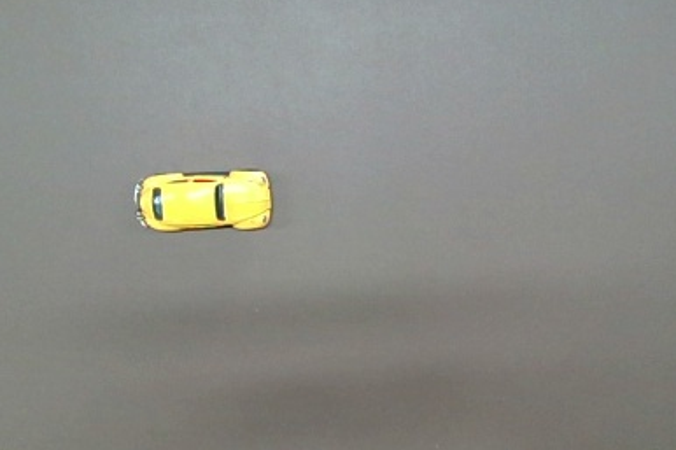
If you measured the yellow beetle car at 205,198 with a tape, what would you get along its longest side?
around 10.9cm
Can you estimate how wide the yellow beetle car at 205,198 actually is?
around 4.5cm
